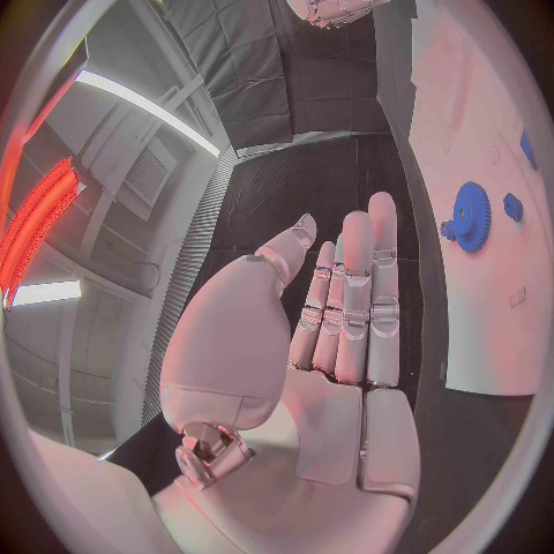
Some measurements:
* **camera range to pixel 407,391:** 43.1 cm
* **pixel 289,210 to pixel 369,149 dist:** 65.6 cm
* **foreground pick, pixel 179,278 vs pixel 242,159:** pixel 179,278
